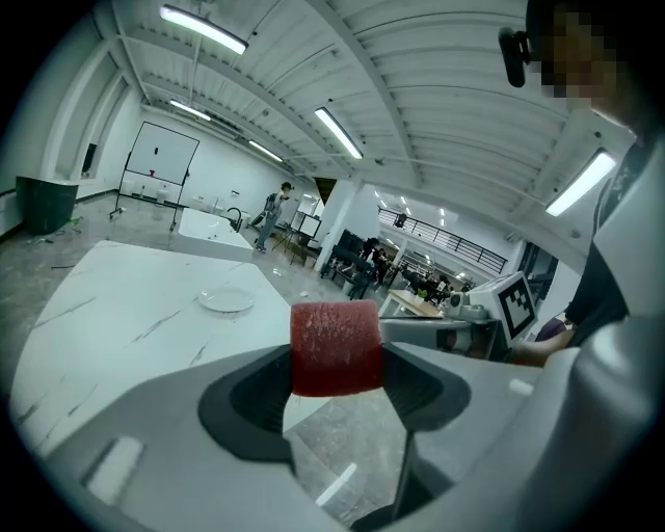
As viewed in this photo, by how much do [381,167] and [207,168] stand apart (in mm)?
4857

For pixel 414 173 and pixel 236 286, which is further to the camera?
pixel 414 173

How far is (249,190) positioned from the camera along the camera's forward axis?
15.018 feet

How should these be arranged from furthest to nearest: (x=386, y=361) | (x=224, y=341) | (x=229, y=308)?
(x=229, y=308), (x=224, y=341), (x=386, y=361)

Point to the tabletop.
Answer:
(103, 312)

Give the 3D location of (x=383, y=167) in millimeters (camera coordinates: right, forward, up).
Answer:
(1119, 3136, 2213)

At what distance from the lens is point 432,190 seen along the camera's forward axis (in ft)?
8.709

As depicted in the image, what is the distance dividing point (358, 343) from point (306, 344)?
0.036 meters

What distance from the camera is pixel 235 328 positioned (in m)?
0.349

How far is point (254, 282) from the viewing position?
0.615 m

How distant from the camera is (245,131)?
3372 millimetres

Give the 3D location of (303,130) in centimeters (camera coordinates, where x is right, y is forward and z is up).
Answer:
(-62.6, 259.9, 276.8)

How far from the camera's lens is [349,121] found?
2.064 meters

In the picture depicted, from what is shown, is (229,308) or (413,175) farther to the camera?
(413,175)

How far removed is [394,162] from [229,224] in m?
3.226

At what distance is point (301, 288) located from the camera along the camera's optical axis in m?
2.721

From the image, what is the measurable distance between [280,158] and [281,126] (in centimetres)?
138.5

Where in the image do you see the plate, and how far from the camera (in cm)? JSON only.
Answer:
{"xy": [227, 301], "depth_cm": 41.4}

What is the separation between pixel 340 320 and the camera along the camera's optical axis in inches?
4.14
